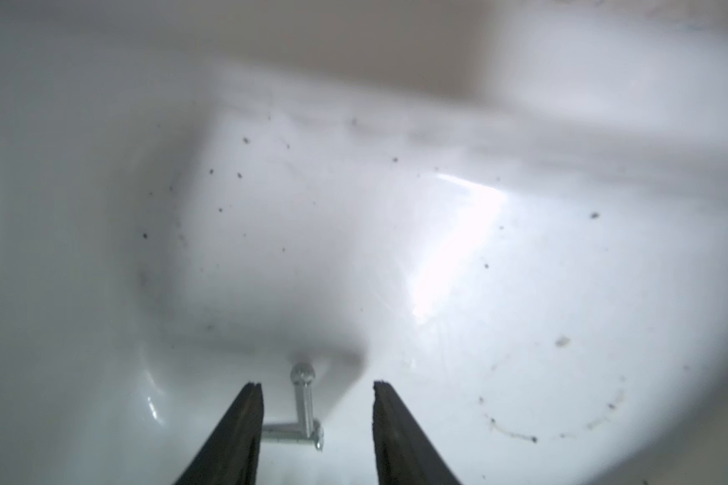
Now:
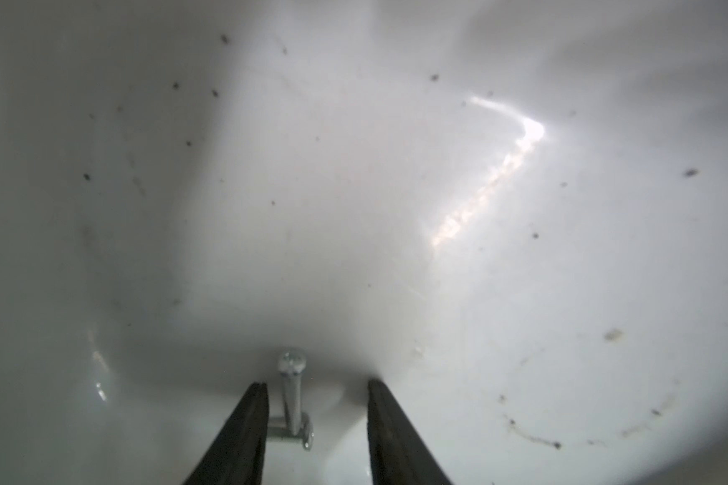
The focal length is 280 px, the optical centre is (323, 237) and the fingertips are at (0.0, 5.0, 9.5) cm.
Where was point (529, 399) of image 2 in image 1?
[504, 400]
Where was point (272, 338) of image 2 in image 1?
[289, 353]
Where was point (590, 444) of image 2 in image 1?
[562, 437]
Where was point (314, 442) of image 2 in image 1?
[325, 443]
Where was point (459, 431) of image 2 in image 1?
[454, 429]
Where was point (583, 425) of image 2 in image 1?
[553, 420]
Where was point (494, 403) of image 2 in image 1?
[475, 405]
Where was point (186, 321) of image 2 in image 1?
[216, 341]
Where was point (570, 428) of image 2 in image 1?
[543, 423]
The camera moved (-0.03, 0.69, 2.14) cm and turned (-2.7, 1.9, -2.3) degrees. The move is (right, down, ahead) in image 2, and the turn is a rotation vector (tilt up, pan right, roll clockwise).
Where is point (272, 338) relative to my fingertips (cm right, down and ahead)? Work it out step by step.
Same point in image 1: (289, 353)
Lens distortion: small
Without the rotation = (289, 353) rotated by (2.7, -1.9, 2.3) degrees = (276, 337)
Parallax in x = 276 - 272 = 4 px, too small to triangulate
Depth by eye ≈ 8.7 cm
Right of the camera ≈ -1.6 cm
Down from the camera ≈ 3.0 cm
From the fingertips = (right, down, depth) - fingertips = (-1.6, 3.0, 8.7) - (0.0, 5.0, 9.5) = (-1.6, -2.0, -0.8) cm
Between the fingers? no
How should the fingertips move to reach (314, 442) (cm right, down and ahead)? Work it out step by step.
Same point in image 1: (325, 443)
Lens distortion: small
Without the rotation = (325, 443) rotated by (2.7, -1.9, 2.3) degrees = (308, 423)
Parallax in y = 423 - 442 = -19 px
Pixels from centre = 423 - 237 = 186 px
Depth = (focal length × move down - pixels from centre × move ahead) / parallax = (280 × 0.69 - 186 × 2.14) / (-19) = (193.2 - 398.04) / (-19) = -204.84 / (-19) = 10.8 cm
Right of the camera ≈ -0.3 cm
Down from the camera ≈ 7.4 cm
From the fingertips = (right, down, depth) - fingertips = (-0.3, 7.4, 10.8) - (0.0, 5.0, 9.5) = (-0.3, 2.4, 1.3) cm
Between the fingers? no
